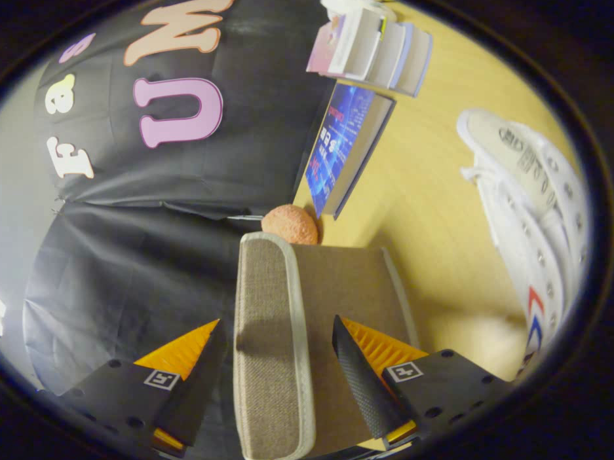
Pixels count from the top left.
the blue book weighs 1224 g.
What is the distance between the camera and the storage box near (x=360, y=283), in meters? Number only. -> 0.209
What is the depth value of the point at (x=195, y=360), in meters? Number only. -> 0.075
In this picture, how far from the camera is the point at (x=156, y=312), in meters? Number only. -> 0.559
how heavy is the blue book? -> 1224 g
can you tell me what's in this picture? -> a gripper with orange and black fingers is over a beige fabric-covered object, with books, a white shoe and colorful letters on a black surface around it.
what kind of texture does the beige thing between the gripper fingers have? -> a woven, fabric-like texture
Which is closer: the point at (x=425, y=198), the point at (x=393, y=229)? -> point at (x=425, y=198)
